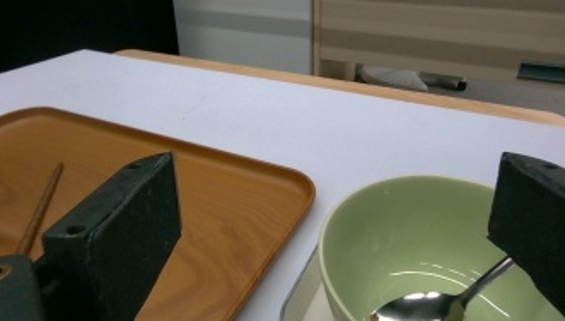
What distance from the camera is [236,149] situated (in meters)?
0.372

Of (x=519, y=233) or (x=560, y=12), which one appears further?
(x=560, y=12)

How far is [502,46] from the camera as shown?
1219 millimetres

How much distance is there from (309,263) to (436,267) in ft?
0.243

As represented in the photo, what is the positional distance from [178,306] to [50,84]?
1.562 feet

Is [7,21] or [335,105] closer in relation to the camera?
[335,105]

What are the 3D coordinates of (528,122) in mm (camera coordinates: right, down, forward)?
(280, -44, 403)

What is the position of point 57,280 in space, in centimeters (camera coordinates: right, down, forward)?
(-3.8, 2.0, 6.5)

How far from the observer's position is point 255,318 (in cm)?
21.1

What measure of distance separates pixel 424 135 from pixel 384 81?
5.203 ft

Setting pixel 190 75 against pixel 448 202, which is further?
pixel 190 75

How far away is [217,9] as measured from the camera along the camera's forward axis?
1.634m

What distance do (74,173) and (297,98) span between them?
26.7 centimetres

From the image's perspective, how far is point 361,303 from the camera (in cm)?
19.9

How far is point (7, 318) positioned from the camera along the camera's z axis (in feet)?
0.170

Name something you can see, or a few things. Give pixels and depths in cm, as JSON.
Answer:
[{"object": "spoon", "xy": [419, 318], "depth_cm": 17.9}, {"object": "bowl", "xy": [419, 215], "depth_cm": 21.3}]

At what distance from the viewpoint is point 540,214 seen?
0.082 metres

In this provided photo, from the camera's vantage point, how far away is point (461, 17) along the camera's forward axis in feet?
4.038
